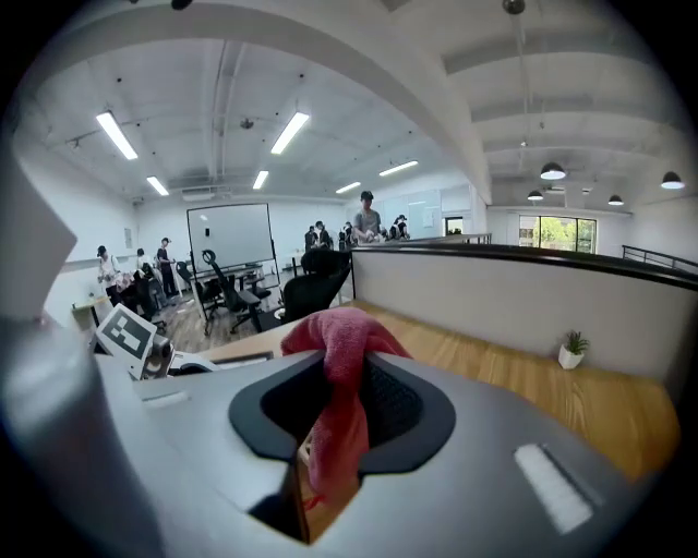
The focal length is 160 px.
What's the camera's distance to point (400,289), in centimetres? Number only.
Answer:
61.5
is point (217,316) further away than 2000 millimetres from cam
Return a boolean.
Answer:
true
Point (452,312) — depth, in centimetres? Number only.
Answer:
46.8
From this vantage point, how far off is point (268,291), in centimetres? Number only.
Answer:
213.7
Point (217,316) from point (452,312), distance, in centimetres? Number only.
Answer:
327.6
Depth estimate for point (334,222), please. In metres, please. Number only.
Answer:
6.271
